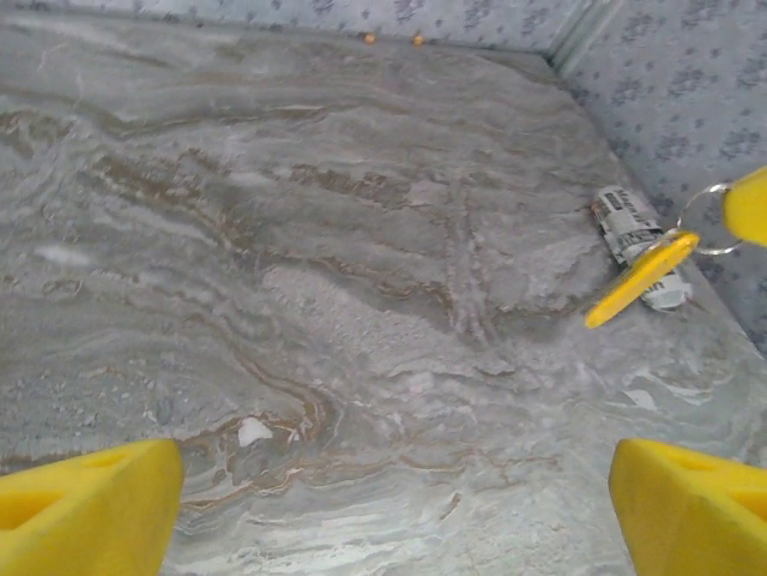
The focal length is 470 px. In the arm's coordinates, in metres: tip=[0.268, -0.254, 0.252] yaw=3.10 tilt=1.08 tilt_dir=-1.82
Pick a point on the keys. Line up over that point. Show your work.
Keys: pixel (641, 277)
Going straight down, the gripper lands at: (249, 557)
Offset right in the picture ≈ 0.097 m
Offset up in the picture ≈ 0.075 m
Picture right, in the arm's axes = (cos(yaw), sin(yaw)) = (cos(3.10), sin(3.10)) = (-0.999, 0.042)
Picture up, in the arm's axes = (-sin(yaw), cos(yaw)) = (-0.042, -0.999)
Move = offset right * picture right + offset up * picture up = 0.097 * (-0.999, 0.042) + 0.075 * (-0.042, -0.999) = (-0.100, -0.071) m
New position = tip + move = (0.268, -0.254) + (-0.100, -0.071) = (0.168, -0.325) m
Distance to move = sqrt((-0.100)^2 + (-0.071)^2) = 0.123 m
Lined up before moving (within 0.02 m)? 0.123 >= 0.02, so no
